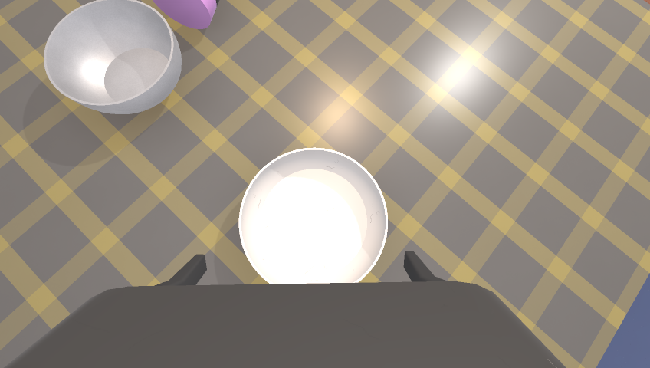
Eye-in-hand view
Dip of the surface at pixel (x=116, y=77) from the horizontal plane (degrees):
0
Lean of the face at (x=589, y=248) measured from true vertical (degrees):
90
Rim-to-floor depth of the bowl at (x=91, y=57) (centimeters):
3.2
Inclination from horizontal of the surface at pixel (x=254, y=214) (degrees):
53
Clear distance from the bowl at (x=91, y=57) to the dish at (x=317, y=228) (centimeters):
9.2
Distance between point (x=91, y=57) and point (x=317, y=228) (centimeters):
22.4
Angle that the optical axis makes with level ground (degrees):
77
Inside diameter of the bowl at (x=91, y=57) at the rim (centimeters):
8.4
